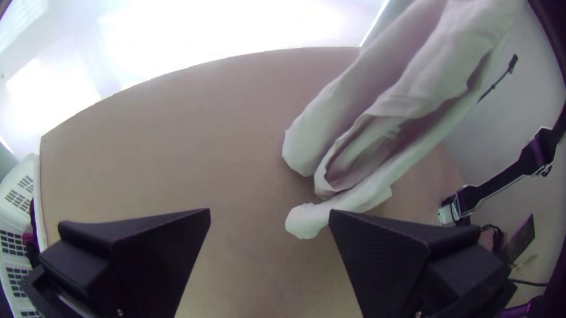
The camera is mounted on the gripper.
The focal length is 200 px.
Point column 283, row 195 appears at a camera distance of 355 mm.
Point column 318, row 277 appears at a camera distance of 303 mm.
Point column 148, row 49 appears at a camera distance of 485 mm.
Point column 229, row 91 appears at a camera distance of 430 mm.
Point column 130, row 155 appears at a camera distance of 320 mm.
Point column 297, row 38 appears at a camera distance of 760 mm.
